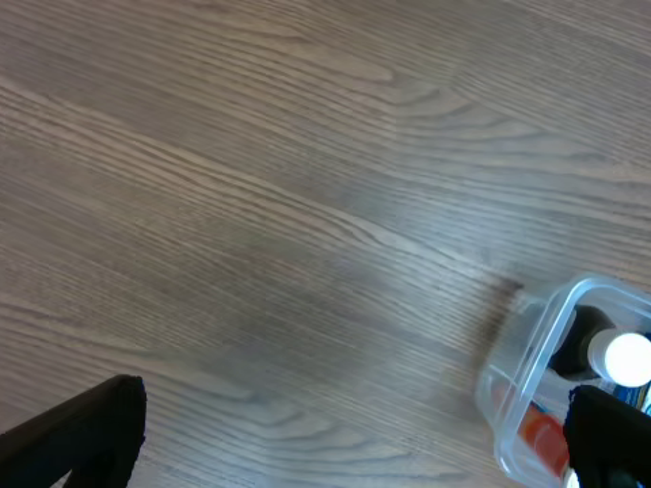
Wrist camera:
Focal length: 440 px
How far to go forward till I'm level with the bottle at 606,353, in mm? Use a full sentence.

Measured along the approach axis, the fingertips are short of the bottle at 606,353 by 119 mm.

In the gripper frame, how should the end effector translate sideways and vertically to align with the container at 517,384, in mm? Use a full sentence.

Aligning the claw with the container at 517,384 in the gripper's own frame takes 101 mm right and 123 mm down.

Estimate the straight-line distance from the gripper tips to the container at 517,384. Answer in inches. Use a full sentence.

The gap between the jaw tips and the container at 517,384 is about 8.2 in.

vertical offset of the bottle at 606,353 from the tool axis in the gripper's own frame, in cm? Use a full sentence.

For the arm to point straight at the bottle at 606,353, its up/down shift in the tool frame is 8.7 cm down.

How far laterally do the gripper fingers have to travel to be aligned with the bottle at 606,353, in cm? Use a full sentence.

The left/right gap between the gripper fingers and the bottle at 606,353 measures 13.9 cm right.

